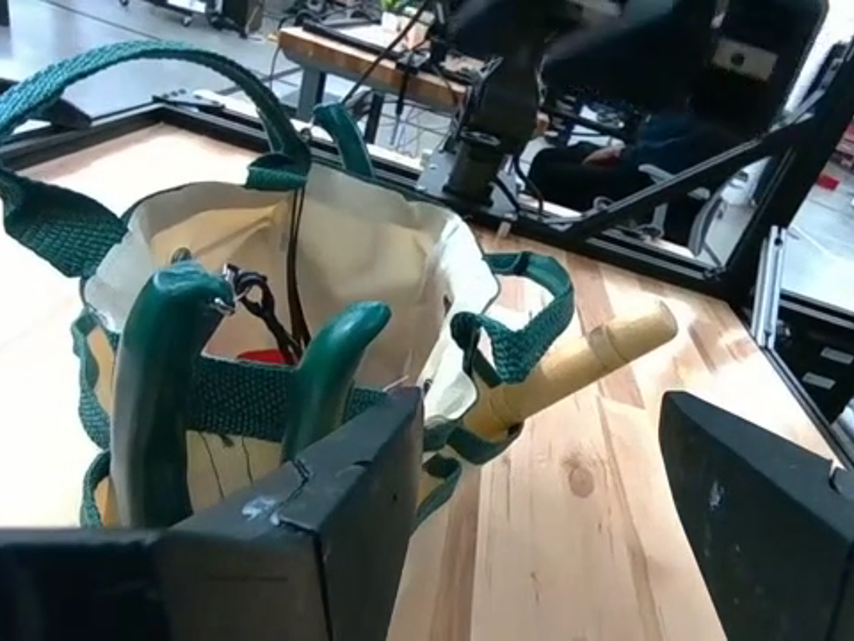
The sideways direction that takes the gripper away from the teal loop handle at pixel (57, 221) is right.
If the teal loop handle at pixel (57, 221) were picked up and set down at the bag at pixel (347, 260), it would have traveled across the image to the right.
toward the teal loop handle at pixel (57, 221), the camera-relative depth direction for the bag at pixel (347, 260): closer
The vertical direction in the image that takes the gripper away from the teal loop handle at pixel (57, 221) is down.
